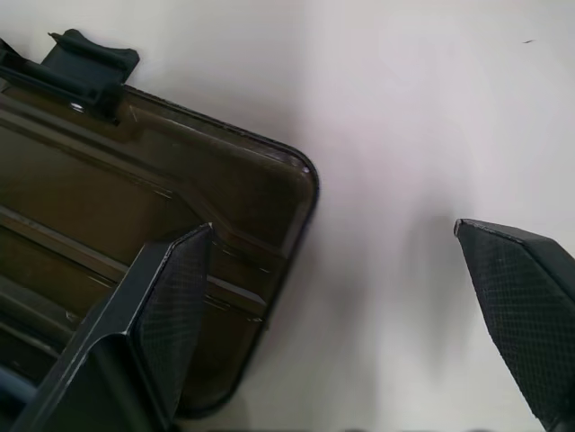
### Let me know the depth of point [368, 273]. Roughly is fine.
Point [368, 273] sits 11 cm from the camera.

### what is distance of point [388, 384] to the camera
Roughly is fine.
Looking through the camera, point [388, 384] is about 10 cm away.

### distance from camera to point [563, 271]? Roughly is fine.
The z-distance from the camera to point [563, 271] is 7 cm.

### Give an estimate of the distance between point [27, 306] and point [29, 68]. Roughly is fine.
Going straight from point [27, 306] to point [29, 68] covers 8 cm.

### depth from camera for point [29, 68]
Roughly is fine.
Point [29, 68] is at a depth of 13 cm.

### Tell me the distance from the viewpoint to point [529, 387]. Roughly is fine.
The z-distance from the camera to point [529, 387] is 7 cm.

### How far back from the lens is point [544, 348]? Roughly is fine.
Point [544, 348] sits 7 cm from the camera.

